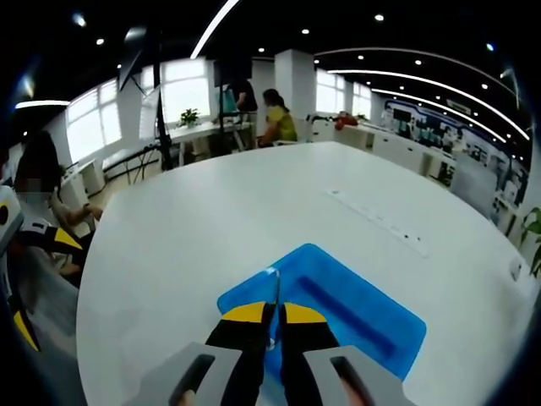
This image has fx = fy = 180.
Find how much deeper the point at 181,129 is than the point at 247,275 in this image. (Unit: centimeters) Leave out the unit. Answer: 201.3
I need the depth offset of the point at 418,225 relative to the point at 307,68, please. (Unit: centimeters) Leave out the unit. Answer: -253.4
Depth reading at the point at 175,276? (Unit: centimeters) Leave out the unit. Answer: 21.4
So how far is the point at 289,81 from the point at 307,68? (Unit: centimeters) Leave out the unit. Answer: 57.4
